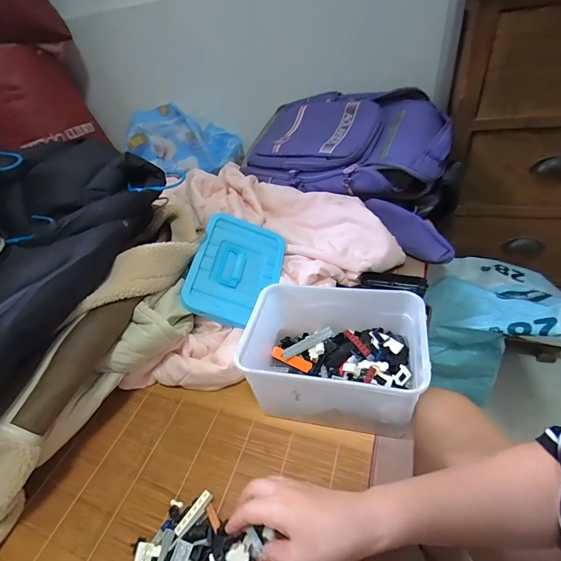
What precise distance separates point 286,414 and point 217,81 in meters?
1.082

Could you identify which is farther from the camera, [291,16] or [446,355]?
[291,16]

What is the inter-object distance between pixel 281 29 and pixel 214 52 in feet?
1.058

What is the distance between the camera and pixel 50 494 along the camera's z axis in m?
0.421

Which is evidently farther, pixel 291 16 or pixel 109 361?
pixel 291 16

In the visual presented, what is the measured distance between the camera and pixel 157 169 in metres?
0.601

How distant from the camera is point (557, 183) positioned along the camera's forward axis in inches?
24.37

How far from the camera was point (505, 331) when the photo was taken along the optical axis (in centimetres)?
52.4

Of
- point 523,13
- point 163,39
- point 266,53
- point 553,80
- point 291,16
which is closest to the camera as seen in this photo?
point 523,13

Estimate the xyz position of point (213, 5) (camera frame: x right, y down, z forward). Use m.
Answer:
(-0.167, -0.687, 0.848)

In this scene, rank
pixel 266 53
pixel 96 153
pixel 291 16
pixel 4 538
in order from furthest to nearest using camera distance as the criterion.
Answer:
pixel 266 53 > pixel 291 16 > pixel 96 153 > pixel 4 538

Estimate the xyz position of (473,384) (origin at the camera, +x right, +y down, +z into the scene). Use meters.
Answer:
(0.374, 0.202, 0.658)

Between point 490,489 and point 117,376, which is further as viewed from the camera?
point 117,376

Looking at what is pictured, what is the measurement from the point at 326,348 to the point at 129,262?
1.003ft

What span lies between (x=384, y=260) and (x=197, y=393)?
1.235ft

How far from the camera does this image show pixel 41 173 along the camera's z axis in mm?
583

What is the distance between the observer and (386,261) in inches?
23.33

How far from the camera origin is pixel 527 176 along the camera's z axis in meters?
0.630

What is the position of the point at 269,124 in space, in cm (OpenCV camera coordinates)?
(-3.0, -44.1, 95.9)

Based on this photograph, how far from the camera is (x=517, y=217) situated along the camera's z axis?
0.684 metres

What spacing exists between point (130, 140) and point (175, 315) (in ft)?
2.423

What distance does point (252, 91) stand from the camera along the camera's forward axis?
42.38 inches

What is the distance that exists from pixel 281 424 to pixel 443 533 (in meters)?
0.209
